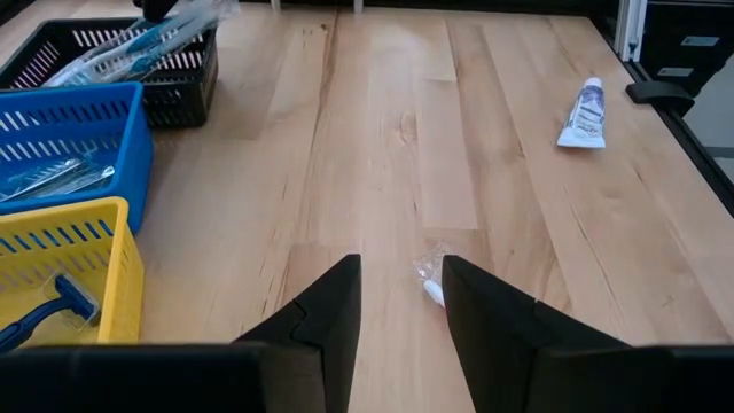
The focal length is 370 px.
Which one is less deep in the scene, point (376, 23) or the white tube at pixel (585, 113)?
the white tube at pixel (585, 113)
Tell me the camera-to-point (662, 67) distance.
approx. 53.2 cm
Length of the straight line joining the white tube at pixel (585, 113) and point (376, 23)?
approx. 26.7 cm
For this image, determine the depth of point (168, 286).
approx. 23.7 cm
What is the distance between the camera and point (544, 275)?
approx. 25.0 cm
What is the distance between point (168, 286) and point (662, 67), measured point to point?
approx. 67.7 cm
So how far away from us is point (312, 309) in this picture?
approx. 7.2 cm
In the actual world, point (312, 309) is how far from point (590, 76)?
approx. 44.9 cm
